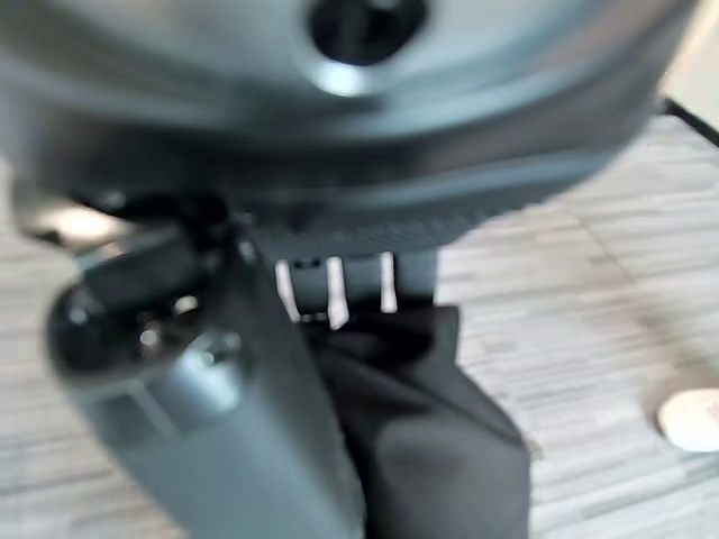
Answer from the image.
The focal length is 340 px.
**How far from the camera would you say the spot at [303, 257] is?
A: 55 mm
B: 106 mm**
B

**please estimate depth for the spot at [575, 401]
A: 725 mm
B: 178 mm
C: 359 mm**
A

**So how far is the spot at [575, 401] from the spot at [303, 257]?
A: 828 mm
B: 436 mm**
A

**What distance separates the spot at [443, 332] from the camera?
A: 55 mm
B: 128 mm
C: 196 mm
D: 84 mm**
B

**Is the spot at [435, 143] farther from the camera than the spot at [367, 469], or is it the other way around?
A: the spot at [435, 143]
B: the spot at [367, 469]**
B

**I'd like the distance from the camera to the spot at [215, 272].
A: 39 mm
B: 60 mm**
B

